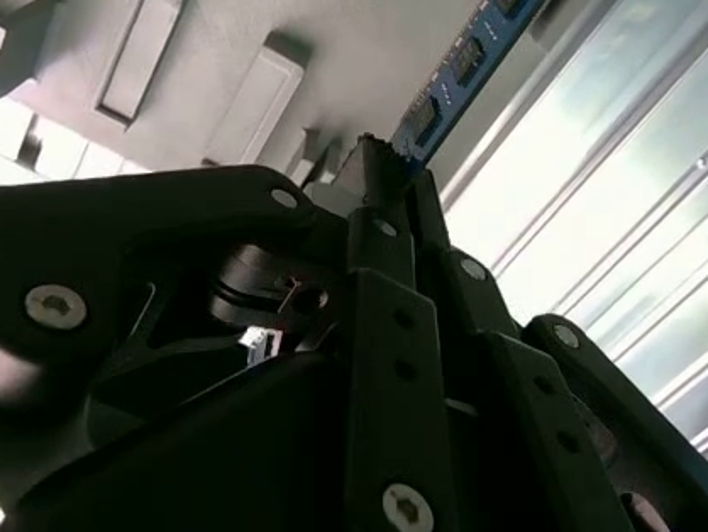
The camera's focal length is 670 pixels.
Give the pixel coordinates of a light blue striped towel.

Light blue striped towel not visible

